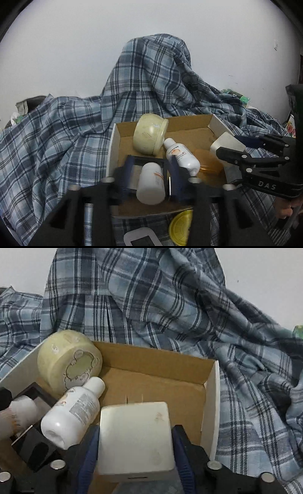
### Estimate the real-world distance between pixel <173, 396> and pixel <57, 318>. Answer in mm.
208

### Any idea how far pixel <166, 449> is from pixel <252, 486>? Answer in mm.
53

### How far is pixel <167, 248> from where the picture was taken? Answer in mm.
193

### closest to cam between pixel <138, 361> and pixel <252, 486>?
pixel <252, 486>

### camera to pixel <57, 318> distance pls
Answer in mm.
257

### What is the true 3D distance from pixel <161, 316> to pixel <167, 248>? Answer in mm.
94

